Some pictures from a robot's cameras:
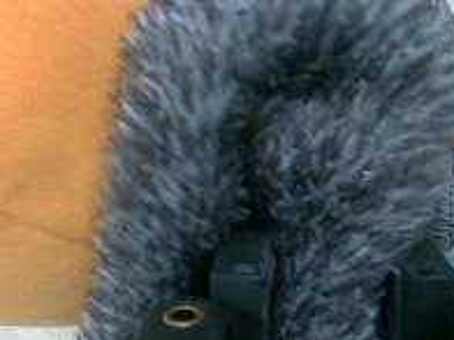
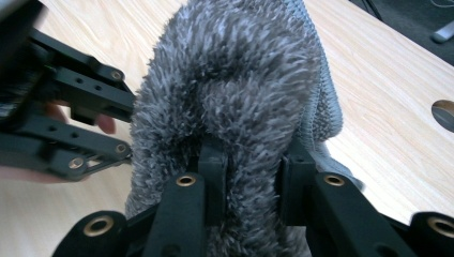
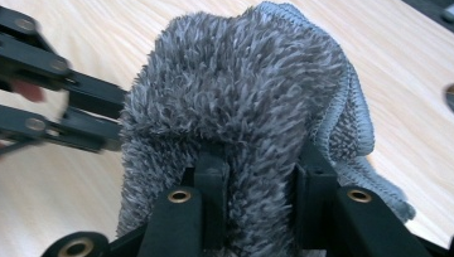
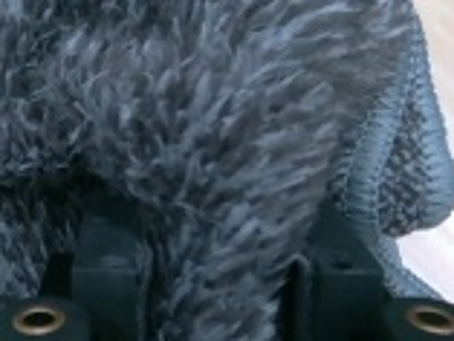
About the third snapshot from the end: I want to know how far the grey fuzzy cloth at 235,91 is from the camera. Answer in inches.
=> 3.1 inches
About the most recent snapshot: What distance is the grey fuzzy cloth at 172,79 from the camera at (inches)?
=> 3.1 inches
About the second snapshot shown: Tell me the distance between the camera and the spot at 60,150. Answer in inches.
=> 5.0 inches
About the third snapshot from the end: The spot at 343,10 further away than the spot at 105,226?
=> yes
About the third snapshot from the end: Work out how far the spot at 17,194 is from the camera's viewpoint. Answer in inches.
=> 8.8 inches
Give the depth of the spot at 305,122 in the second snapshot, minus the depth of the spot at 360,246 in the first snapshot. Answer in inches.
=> 1.0 inches
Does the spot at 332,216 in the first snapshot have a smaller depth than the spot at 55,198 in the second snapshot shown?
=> yes
